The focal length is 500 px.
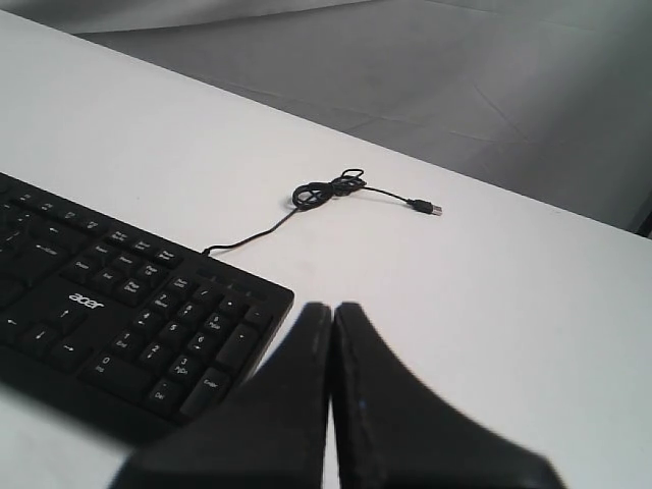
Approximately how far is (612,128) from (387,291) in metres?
0.758

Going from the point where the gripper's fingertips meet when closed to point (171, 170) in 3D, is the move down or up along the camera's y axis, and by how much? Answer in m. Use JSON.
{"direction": "up", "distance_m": 0.088}

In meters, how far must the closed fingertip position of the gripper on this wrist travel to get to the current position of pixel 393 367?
0.037

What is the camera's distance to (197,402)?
10.89 inches

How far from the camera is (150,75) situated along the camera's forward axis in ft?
2.240

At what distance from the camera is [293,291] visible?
368mm

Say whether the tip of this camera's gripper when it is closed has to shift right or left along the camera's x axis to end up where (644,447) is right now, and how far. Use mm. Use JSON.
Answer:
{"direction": "right", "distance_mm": 222}

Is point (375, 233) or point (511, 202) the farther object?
point (511, 202)

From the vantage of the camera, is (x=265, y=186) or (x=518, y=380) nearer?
(x=518, y=380)

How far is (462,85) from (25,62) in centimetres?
74.7

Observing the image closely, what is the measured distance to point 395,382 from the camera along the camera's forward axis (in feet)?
0.261

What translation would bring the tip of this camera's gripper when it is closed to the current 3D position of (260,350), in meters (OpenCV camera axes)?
(-0.042, 0.046, 0.196)

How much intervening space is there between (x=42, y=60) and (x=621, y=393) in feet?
2.370

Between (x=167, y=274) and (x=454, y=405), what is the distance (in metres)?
0.217

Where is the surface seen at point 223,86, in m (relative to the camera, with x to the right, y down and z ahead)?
(-0.231, -0.315, 1.145)

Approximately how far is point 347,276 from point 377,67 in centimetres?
71.1

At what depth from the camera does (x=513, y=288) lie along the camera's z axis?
0.474 meters

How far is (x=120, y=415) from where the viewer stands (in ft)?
0.870

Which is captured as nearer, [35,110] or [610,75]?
[35,110]

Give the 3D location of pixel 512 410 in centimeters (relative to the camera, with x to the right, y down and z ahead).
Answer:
(13.1, 13.0, 35.5)

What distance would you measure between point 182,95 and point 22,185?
0.999 ft

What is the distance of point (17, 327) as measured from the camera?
289mm

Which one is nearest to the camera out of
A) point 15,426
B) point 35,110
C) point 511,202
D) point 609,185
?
point 15,426

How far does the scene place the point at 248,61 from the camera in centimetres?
109.9

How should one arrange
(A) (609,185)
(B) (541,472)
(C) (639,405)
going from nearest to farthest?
(B) (541,472)
(C) (639,405)
(A) (609,185)

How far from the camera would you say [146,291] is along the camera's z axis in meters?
0.331

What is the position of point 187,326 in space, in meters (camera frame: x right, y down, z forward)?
(-0.087, 0.064, 0.317)
